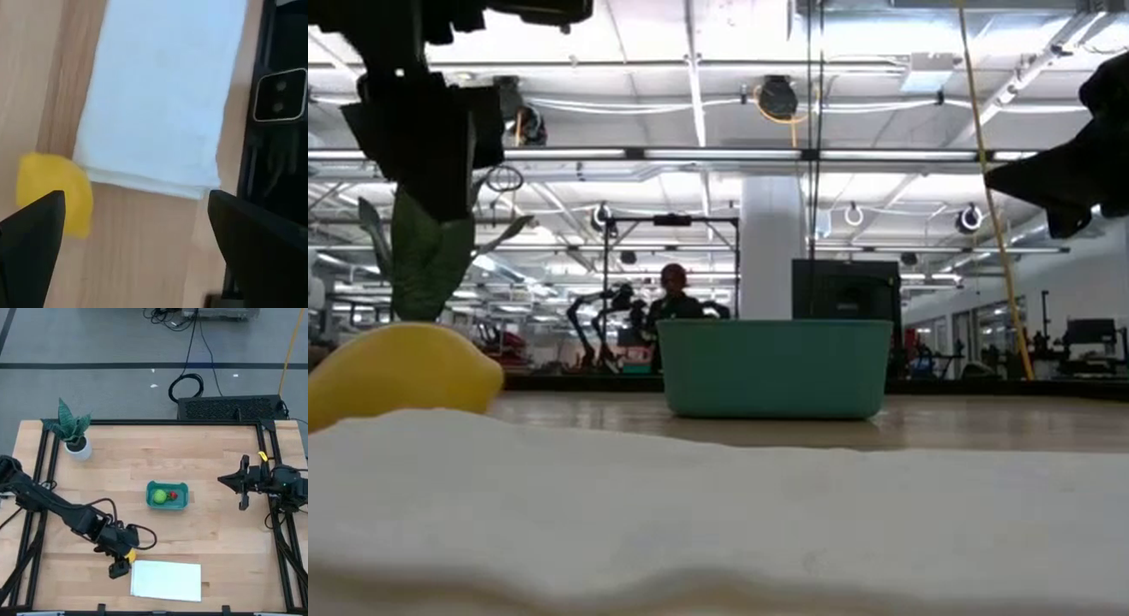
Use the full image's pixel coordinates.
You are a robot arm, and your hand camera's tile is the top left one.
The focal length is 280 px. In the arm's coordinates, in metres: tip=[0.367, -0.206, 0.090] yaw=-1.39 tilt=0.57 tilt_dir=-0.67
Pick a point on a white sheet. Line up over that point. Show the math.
White sheet: pixel (159, 94)
Spot straight below the gripper: (85, 190)
Error right in the image ~ 0.068 m
Error up in the image ~ 0.069 m
Image right, in the arm's axes = (cos(yaw), sin(yaw)) = (cos(-1.39), sin(-1.39)) = (0.180, -0.984)
Image up, in the arm's axes = (-sin(yaw), cos(yaw)) = (0.984, 0.180)
Move = error right * image right + error up * image up = 0.068 * (0.180, -0.984) + 0.069 * (0.984, 0.180) = (0.080, -0.054) m
New position = tip + move = (0.367, -0.206) + (0.080, -0.054) = (0.447, -0.260) m
Length of the move = sqrt(0.080**2 + (-0.054)**2) = 0.097 m
Lined up before the move (within 0.02 m)? 0.097 >= 0.02, so no
